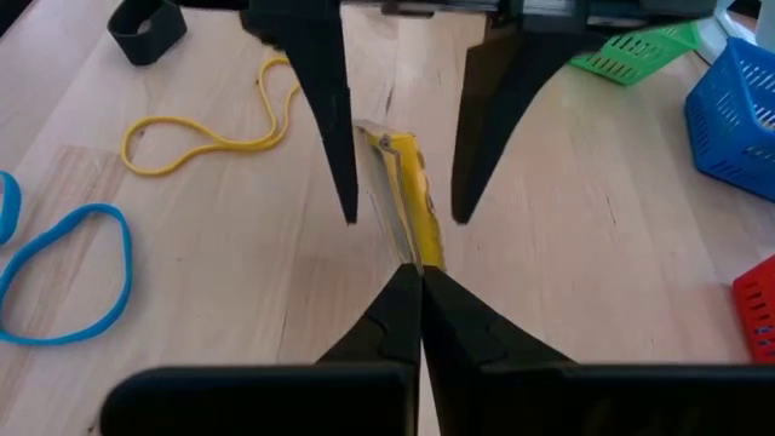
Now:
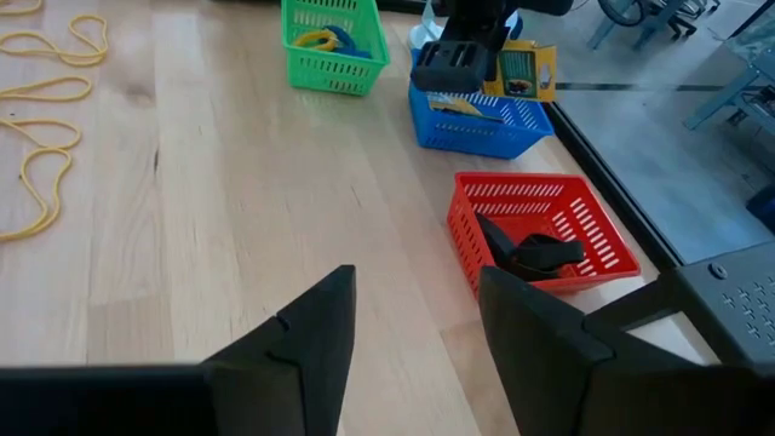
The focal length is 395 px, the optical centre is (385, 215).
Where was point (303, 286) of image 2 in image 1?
[538, 313]
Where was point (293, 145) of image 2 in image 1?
[541, 125]
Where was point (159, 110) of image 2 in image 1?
[399, 44]
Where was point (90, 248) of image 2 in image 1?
[308, 184]
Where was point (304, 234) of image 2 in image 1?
[545, 242]
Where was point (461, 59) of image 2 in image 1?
out of view
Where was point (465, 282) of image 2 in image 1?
hidden
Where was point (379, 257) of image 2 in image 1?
[636, 304]
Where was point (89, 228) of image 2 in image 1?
[310, 159]
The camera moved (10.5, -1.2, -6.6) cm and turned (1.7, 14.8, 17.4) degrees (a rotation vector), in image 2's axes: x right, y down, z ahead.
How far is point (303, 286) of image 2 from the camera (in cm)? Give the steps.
In image 1: (538, 313)
Lens distortion: small
Without the rotation = (538, 313) rotated by (-1.7, -14.8, -17.4) degrees = (453, 286)
Parallax in x = 453 - 303 = 150 px
Pixels from centre = 453 - 385 = 68 px
Depth = (focal length * move right - pixels from centre * move ahead) / parallax = (395 * 10.5 - 68 * (-6.6)) / 150 = (4147.5 - (-448.8)) / 150 = 4596.3 / 150 = 30.6 cm
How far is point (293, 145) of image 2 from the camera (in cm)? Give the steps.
In image 1: (541, 125)
Lens distortion: small
Without the rotation = (541, 125) rotated by (-1.7, -14.8, -17.4) degrees = (403, 117)
Parallax in x = 403 - 293 = 110 px
Pixels from centre = 403 - 385 = 18 px
Depth = (focal length * move right - pixels from centre * move ahead) / parallax = (395 * 10.5 - 18 * (-6.6)) / 110 = (4147.5 - (-118.8)) / 110 = 4266.3 / 110 = 38.8 cm
